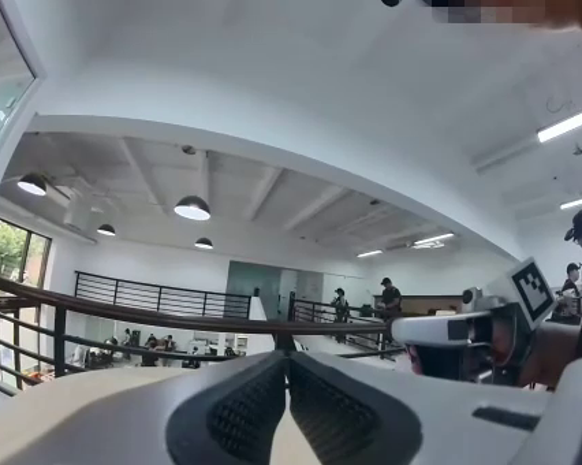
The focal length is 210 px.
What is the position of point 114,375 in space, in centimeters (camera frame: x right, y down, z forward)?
(-74.0, 57.4, 57.0)

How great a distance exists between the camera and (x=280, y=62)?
1.733 meters

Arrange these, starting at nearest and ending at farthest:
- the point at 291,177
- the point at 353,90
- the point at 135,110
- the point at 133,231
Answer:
the point at 135,110, the point at 353,90, the point at 291,177, the point at 133,231

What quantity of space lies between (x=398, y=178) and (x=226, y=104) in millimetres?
1667

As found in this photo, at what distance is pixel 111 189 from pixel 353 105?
623.6 cm

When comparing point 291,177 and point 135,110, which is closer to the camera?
point 135,110

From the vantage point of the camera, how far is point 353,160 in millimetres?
1704

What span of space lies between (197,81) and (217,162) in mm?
3113

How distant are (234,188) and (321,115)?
4.060 metres

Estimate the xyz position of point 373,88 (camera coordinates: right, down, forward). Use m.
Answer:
(0.987, -1.760, 2.166)

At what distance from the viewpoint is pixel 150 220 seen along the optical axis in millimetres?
6250

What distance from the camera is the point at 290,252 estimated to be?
24.913 feet

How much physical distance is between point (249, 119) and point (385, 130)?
4.888 ft

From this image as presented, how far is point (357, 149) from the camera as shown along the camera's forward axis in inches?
69.84

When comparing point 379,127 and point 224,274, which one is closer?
point 379,127

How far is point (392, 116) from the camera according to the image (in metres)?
2.175

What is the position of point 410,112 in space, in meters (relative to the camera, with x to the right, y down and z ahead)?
(1.581, -1.629, 2.373)

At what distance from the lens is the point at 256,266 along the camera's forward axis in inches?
284.71

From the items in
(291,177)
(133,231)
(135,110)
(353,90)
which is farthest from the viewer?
(133,231)

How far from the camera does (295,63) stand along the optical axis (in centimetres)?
179.6

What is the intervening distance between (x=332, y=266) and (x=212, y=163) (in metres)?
5.665

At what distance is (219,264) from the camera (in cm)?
691.3
